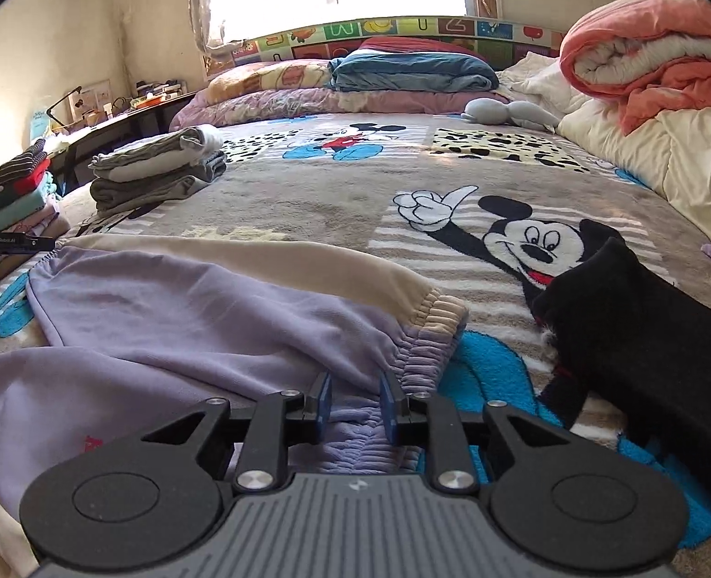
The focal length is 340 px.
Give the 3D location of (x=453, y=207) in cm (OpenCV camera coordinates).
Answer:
(9.9, -8.3, 33.1)

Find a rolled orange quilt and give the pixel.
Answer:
(645,50)

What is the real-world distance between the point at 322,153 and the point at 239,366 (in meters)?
0.50

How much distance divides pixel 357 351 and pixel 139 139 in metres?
2.47

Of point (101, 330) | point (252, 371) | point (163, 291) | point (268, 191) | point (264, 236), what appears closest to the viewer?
point (252, 371)

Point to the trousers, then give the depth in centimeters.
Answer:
[176,312], 22.6 centimeters

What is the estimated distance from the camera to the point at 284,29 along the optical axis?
4.260ft

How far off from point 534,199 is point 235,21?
1776mm

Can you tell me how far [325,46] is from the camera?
51.38 inches

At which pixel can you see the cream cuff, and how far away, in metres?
(433,312), 0.175 metres

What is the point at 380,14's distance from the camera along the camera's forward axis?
1201mm

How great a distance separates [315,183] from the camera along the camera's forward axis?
1.374 feet

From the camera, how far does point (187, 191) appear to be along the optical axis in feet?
1.50

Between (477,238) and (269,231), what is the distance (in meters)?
0.20

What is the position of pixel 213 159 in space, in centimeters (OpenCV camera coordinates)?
(-23.7, -21.8, 50.9)

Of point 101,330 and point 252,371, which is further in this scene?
point 101,330

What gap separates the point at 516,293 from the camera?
0.22 meters

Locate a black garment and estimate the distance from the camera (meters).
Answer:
[635,321], 0.146 meters

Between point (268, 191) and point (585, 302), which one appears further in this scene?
point (268, 191)

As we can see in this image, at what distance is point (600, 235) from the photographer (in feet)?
0.89

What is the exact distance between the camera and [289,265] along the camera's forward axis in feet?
0.77
